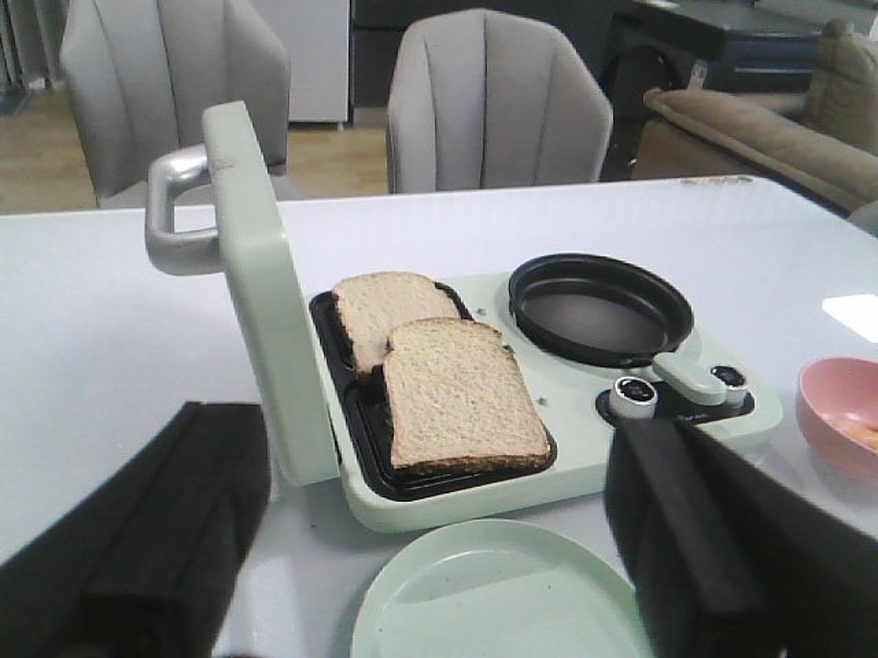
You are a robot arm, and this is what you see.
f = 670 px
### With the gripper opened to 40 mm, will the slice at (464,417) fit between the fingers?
no

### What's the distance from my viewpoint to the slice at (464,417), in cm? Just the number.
46.3

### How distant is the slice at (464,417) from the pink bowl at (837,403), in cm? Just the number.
35.7

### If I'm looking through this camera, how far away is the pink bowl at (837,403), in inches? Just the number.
23.4

